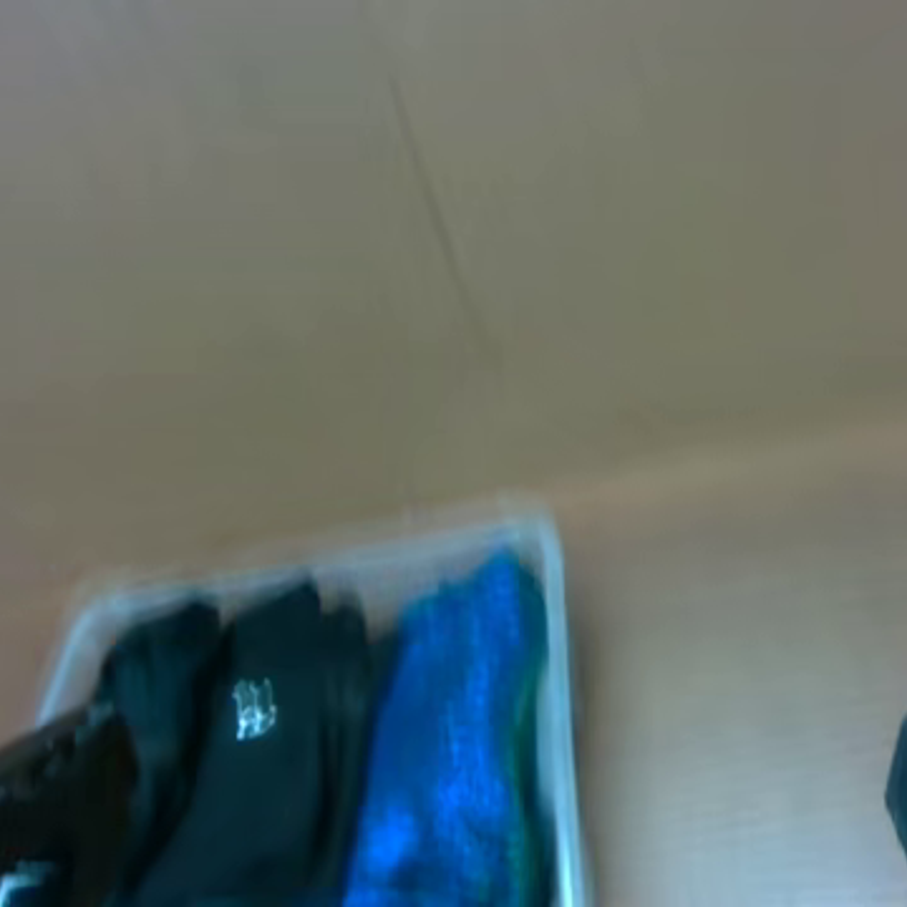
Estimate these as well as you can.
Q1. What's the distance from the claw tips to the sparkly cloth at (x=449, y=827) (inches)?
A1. 16.2 inches

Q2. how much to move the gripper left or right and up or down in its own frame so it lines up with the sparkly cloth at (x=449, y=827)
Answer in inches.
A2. left 1.5 inches, down 12.5 inches

